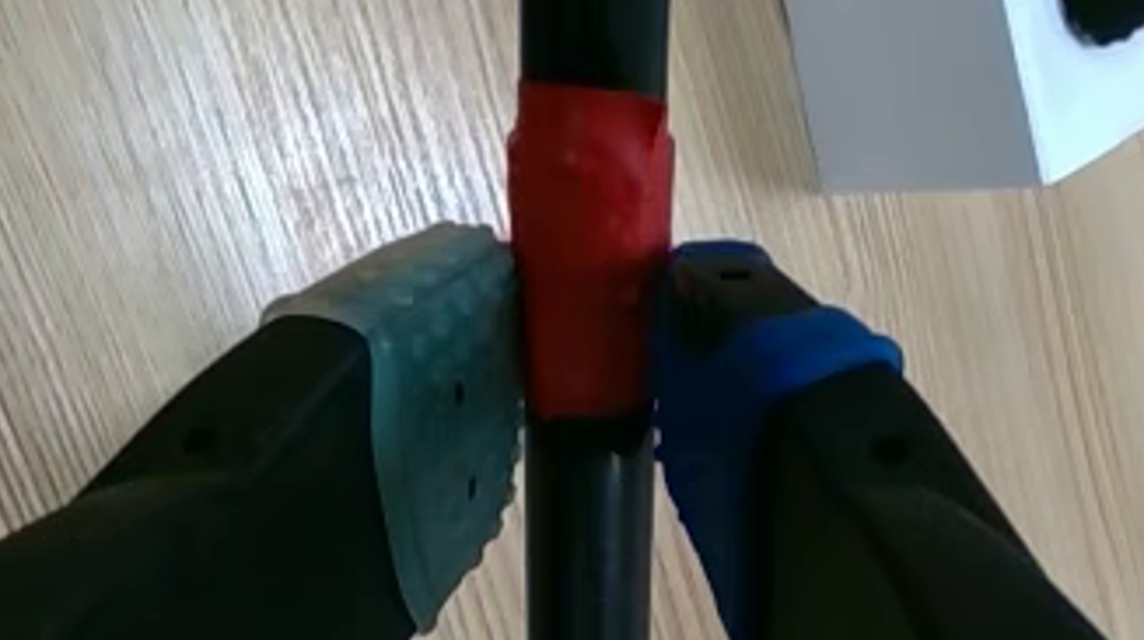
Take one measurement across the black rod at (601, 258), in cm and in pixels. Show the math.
True size ~ 1.3 cm
Edge pixels: (515, 257), (658, 259)
Size in the image = sqrt((658 - 515)**2 + (259 - 257)**2) = 143 px
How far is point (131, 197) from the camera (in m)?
0.276
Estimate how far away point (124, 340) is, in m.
0.276
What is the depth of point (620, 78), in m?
0.116
